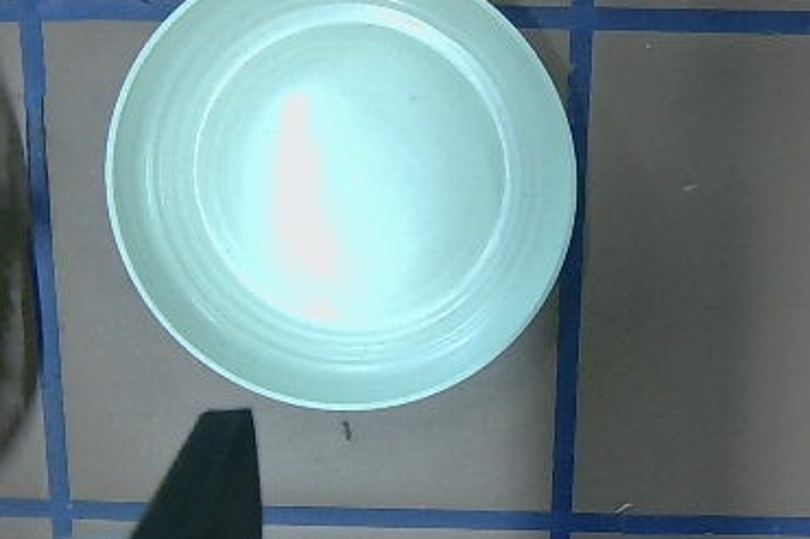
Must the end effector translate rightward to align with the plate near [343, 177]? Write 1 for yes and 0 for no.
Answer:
0
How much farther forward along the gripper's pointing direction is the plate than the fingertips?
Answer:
about 0.287 meters
